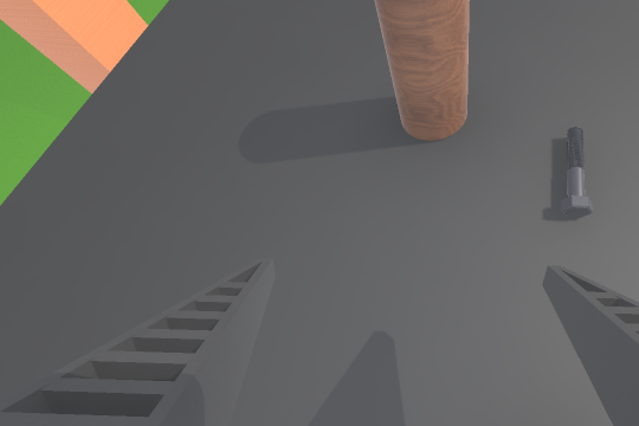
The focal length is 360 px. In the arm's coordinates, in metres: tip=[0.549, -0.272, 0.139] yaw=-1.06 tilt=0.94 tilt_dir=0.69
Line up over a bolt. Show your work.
Bolt: pixel (575, 176)
Spot straight below the gripper: (428, 316)
Offset right in the picture ≈ 0.061 m
Offset up in the picture ≈ 0.051 m
Picture right, in the arm's axes = (cos(yaw), sin(yaw)) = (cos(-1.06), sin(-1.06)) = (0.489, -0.872)
Picture up, in the arm's axes = (-sin(yaw), cos(yaw)) = (0.872, 0.489)
Move = offset right × picture right + offset up × picture up = 0.061 × (0.489, -0.872) + 0.051 × (0.872, 0.489) = (0.074, -0.028) m
Target = tip + move = (0.549, -0.272) + (0.074, -0.028) = (0.623, -0.300) m
Distance to move = √(0.074² + (-0.028)²) = 0.079 m
Already lined up (within 0.02 m)? 0.079 ≥ 0.02, so no
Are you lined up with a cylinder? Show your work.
Cylinder: pixel (427, 63)
Spot straight below the gripper: (428, 316)
Offset right in the picture ≈ 0.008 m
Offset up in the picture ≈ 0.082 m
Picture right, in the arm's axes = (cos(yaw), sin(yaw)) = (cos(-1.06), sin(-1.06)) = (0.489, -0.872)
Picture up, in the arm's axes = (-sin(yaw), cos(yaw)) = (0.872, 0.489)
Move = offset right × picture right + offset up × picture up = 0.008 × (0.489, -0.872) + 0.082 × (0.872, 0.489) = (0.075, 0.033) m
Target = tip + move = (0.549, -0.272) + (0.075, 0.033) = (0.624, -0.239) m
Distance to move = √(0.075² + 0.033²) = 0.082 m
Lined up (within 0.02 m)? 0.082 ≥ 0.02, so no
